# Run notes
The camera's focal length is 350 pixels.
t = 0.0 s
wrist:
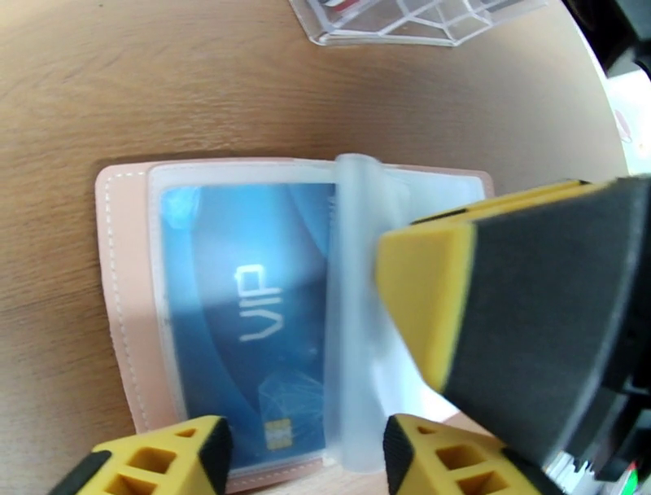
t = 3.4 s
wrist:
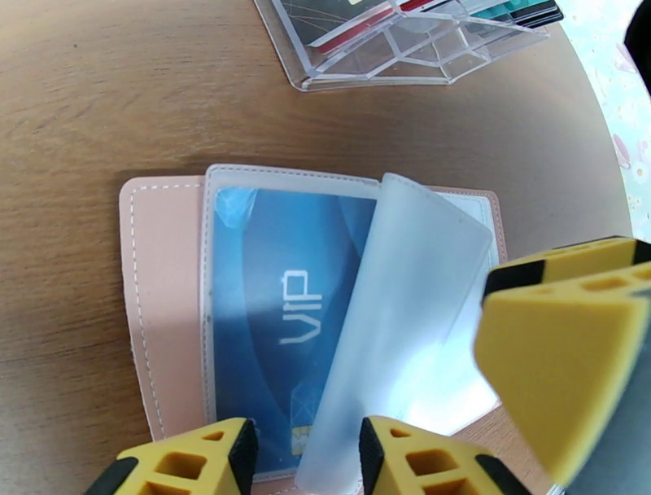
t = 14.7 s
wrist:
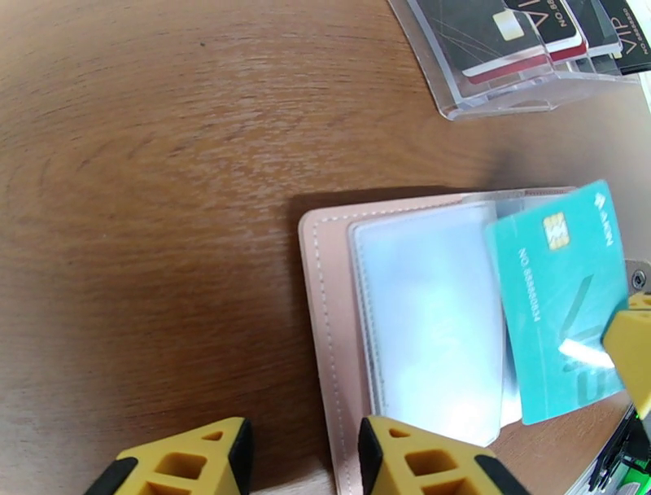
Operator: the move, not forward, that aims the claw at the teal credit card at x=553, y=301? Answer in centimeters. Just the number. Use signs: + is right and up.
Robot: (+7.7, +3.0)
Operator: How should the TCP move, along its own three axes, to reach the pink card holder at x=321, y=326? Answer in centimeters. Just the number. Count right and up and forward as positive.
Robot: (+0.0, +2.6, +1.4)
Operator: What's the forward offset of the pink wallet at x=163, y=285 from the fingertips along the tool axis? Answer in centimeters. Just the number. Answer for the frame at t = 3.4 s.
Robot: 1.6
